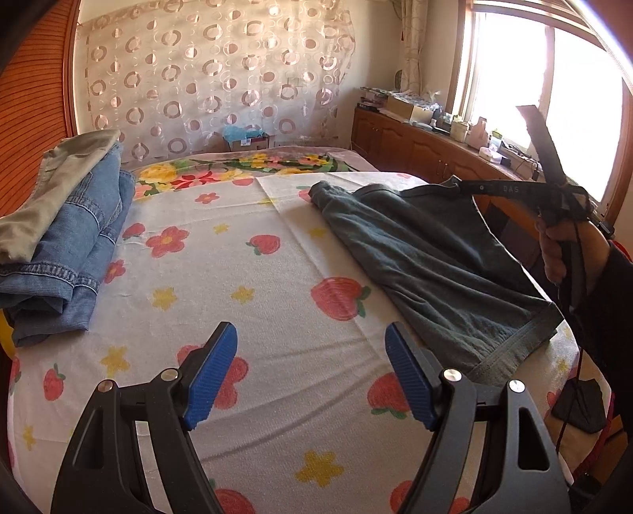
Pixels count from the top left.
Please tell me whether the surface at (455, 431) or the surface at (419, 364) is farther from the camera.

The surface at (419, 364) is farther.

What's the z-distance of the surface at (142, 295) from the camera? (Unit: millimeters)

The camera is 187 mm from the surface at (142, 295).

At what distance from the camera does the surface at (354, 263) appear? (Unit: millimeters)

Roughly 246 mm from the viewpoint.

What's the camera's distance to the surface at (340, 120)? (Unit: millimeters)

Somewhere near 1938 mm.

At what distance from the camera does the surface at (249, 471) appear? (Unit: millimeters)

Looks like 103 mm.

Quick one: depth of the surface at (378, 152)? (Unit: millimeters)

Roughly 1834 mm.

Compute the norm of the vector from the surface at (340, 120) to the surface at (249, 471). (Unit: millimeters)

It's about 2360 mm.

